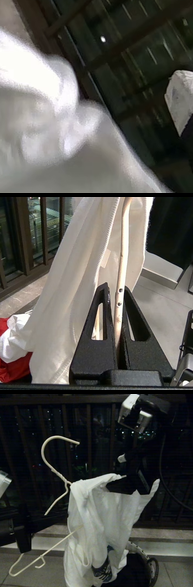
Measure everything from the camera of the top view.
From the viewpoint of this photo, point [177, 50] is 0.669m away.
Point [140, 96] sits 0.762m from the camera.
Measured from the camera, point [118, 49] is 0.754m away.
